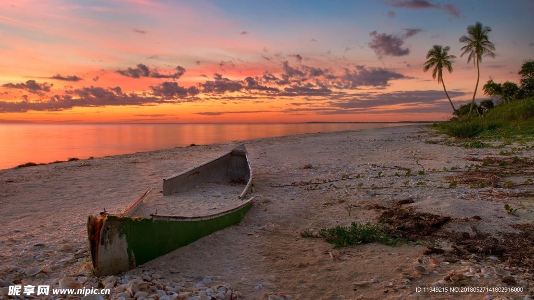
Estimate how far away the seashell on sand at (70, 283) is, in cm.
319.7
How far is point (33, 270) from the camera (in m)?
3.537
